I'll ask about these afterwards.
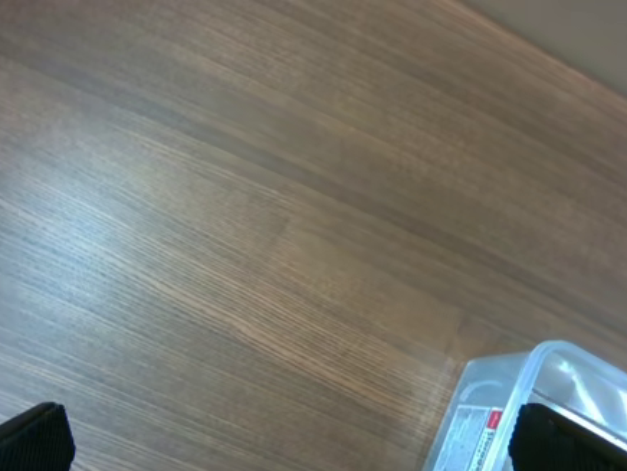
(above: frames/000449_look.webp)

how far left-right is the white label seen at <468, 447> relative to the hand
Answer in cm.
11.3 centimetres to the right
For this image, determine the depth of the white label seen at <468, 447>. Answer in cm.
~30.1 centimetres
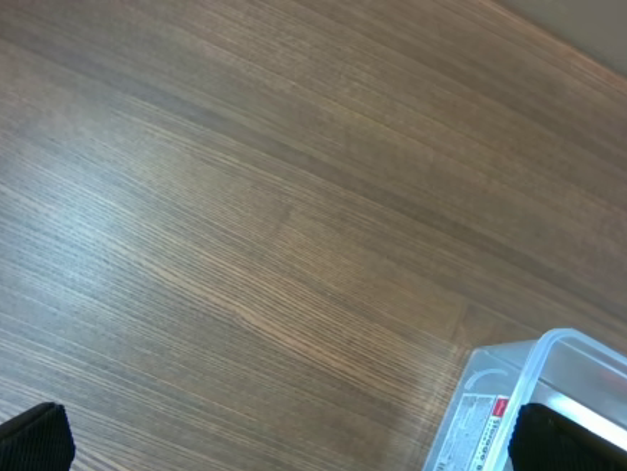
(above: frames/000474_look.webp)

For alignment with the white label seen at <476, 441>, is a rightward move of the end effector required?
Yes
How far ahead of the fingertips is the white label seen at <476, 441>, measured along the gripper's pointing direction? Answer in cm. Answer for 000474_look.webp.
~14.2 centimetres
